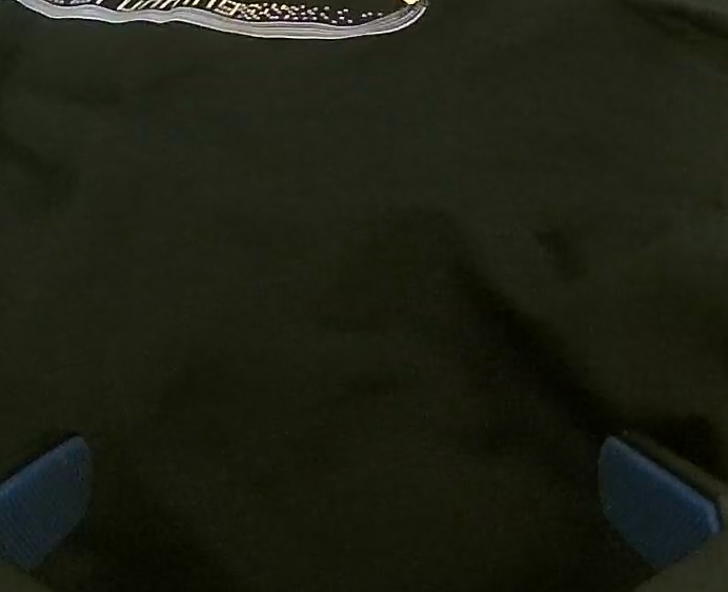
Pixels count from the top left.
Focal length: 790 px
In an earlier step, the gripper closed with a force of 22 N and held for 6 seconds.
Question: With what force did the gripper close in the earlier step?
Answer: 22 N

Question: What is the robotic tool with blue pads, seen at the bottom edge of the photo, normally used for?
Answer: Grasping and holding objects

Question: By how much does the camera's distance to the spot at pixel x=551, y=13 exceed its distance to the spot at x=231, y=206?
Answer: roughly 10.3 centimeters

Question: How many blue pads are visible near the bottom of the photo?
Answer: There are two blue pads.

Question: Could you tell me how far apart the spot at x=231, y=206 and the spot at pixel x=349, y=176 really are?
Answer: roughly 3.6 centimeters

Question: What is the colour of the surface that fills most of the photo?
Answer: Very dark, nearly black

